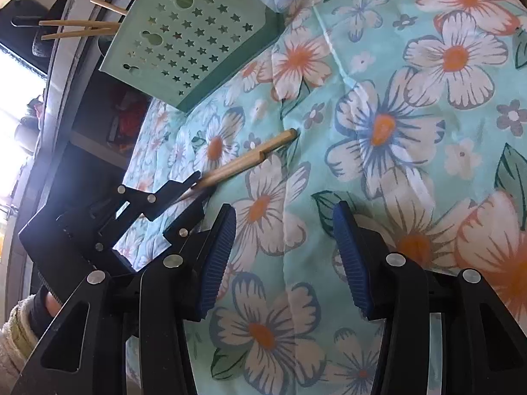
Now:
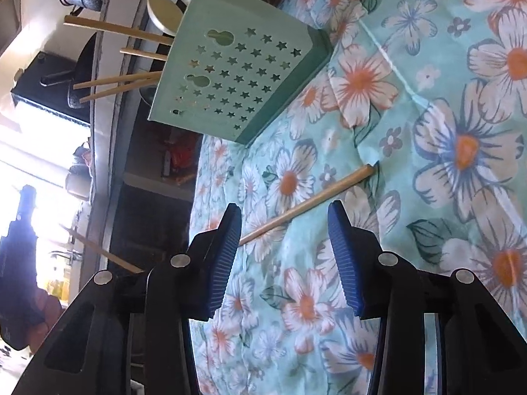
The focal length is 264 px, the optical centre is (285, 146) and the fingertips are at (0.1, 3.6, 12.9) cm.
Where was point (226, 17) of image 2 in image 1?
out of view
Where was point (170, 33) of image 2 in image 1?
out of view
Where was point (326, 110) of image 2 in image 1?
[261, 81]
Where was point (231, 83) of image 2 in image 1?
[182, 47]
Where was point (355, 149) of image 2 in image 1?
[280, 121]
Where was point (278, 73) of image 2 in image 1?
[227, 45]
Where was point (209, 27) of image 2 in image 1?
out of view
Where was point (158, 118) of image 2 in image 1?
[108, 70]
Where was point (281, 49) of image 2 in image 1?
[235, 21]
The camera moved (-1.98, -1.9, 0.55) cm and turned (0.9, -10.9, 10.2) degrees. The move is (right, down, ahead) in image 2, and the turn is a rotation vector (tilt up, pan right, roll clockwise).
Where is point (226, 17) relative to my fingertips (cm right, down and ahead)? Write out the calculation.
In image 1: out of view, so can't triangulate
Depth ≈ 19.4 cm
Right of the camera ≈ -4.8 cm
Down from the camera ≈ -10.5 cm
From the fingertips = (right, down, depth) - fingertips = (-4.8, -10.5, 19.4) - (0.1, 3.6, 12.9) = (-4.9, -14.1, 6.5) cm
Between the fingers? no
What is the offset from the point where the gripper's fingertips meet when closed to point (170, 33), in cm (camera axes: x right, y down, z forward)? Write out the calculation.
In image 1: out of view, so can't triangulate
Depth ≈ 21.6 cm
Right of the camera ≈ -10.8 cm
Down from the camera ≈ -10.6 cm
From the fingertips = (right, down, depth) - fingertips = (-10.8, -10.6, 21.6) - (0.1, 3.6, 12.9) = (-10.9, -14.2, 8.7) cm
Between the fingers? no
